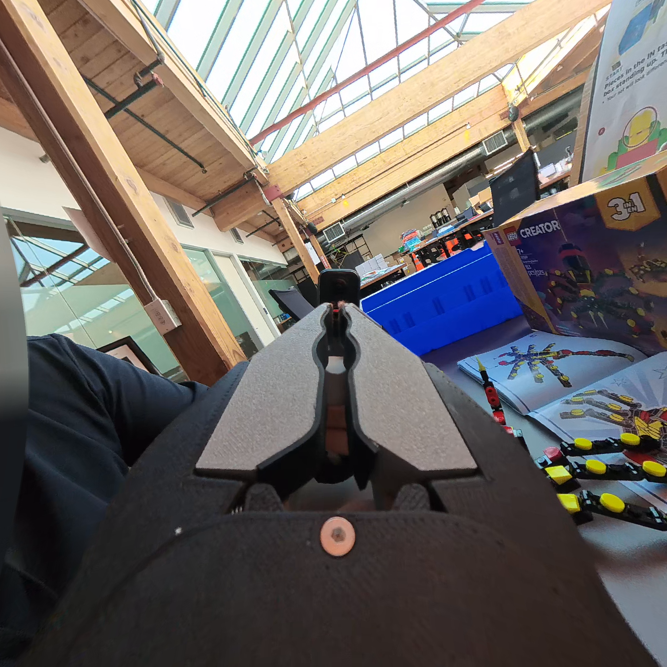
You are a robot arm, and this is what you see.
Guess how far the blue bin at column 440, row 299 is from the lens. (in inches) A rough figure will do. Number only.
17
Check whether the distance from the camera to the point at column 26, row 218 is below 39 inches.
nope
Which sits further from the lens, the point at column 546, row 335 or the lego box at column 592, row 273?
point at column 546, row 335
What's the camera's distance to the point at column 626, row 356? (in inches) A rough figure will do. Number only.
9
